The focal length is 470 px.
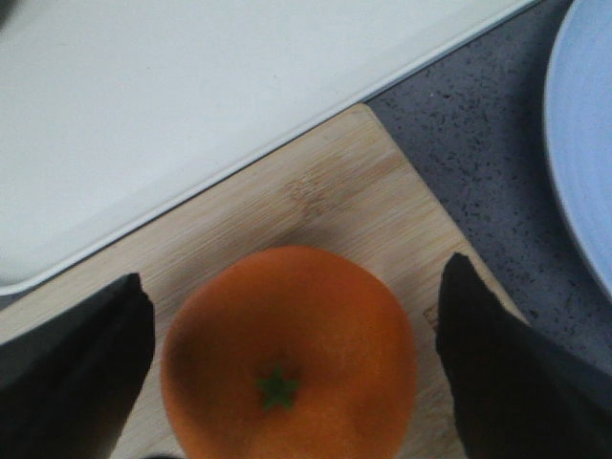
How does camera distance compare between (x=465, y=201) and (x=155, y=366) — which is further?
(x=465, y=201)

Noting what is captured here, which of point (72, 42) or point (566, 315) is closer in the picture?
point (566, 315)

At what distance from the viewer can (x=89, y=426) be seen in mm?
82

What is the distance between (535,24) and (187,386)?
210mm

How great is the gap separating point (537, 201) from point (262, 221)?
114 mm

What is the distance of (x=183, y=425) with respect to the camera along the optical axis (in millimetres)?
112

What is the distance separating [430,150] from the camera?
0.201m

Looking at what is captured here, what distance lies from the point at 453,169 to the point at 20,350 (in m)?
0.169

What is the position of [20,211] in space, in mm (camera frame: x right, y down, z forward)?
(-126, 2, 209)

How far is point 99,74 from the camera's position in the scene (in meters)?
0.227

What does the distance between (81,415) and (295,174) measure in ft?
0.426

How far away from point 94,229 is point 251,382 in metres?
0.127

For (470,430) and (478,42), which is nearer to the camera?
(470,430)

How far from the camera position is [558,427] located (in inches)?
2.76

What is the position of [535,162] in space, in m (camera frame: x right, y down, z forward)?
(0.096, -0.020, 0.200)

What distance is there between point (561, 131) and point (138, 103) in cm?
18.4

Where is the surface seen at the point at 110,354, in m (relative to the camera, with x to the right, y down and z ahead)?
(-0.036, 0.027, 0.088)

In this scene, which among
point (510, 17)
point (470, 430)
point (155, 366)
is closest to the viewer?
point (470, 430)

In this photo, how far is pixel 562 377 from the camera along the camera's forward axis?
72mm

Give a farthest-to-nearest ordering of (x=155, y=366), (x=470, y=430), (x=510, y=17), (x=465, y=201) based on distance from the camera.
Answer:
(x=510, y=17)
(x=465, y=201)
(x=155, y=366)
(x=470, y=430)

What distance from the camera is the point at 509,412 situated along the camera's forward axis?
83 mm

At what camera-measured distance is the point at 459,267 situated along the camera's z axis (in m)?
0.106

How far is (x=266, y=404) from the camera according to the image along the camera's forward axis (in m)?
0.105
